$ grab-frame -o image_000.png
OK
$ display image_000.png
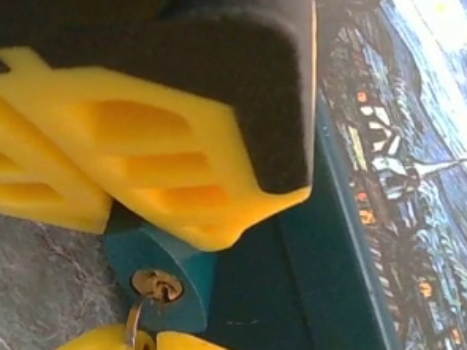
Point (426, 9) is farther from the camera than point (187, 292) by 53 mm.
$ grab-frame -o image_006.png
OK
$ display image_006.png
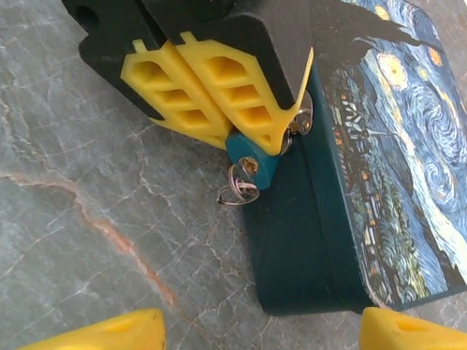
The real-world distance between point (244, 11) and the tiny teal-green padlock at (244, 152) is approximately 60 mm.
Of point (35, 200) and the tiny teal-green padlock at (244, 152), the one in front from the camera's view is the tiny teal-green padlock at (244, 152).
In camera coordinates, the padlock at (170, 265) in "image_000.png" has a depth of 92 mm.
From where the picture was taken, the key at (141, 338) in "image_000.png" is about 90 mm away.
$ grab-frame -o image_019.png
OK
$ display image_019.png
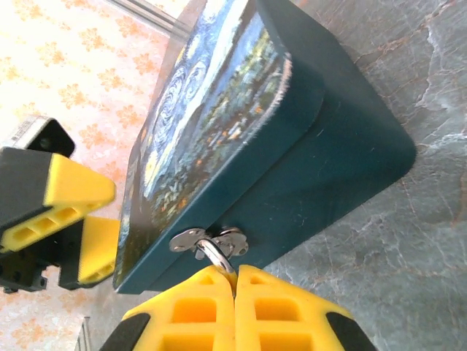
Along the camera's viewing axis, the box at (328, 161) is 105 mm out.
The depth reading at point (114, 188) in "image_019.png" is 179 mm.
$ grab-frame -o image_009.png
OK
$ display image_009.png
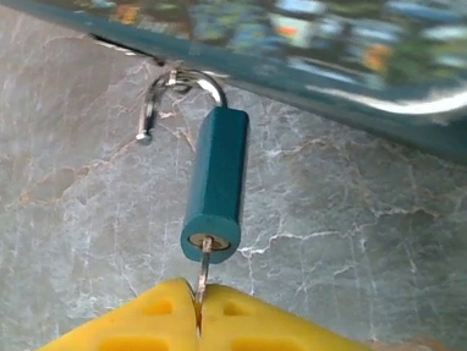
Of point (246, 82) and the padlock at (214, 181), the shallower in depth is point (246, 82).
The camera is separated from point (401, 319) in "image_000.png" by 102 mm.
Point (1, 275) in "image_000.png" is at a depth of 148 mm.
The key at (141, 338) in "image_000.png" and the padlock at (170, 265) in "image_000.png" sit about 11 mm from each other.
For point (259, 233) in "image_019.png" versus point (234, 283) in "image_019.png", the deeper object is point (259, 233) in "image_019.png".
